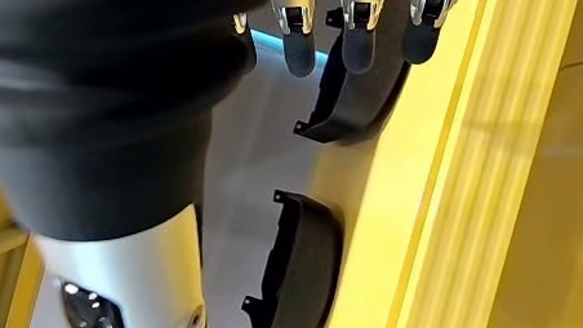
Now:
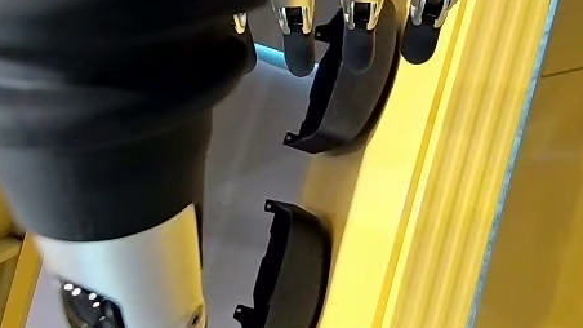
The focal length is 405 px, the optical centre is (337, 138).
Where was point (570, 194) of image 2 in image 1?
out of view
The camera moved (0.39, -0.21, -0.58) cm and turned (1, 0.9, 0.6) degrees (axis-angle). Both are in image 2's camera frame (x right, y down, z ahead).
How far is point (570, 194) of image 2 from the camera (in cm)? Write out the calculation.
Same point in image 1: out of view, so can't triangulate
Estimated depth ≈ 38.6 cm
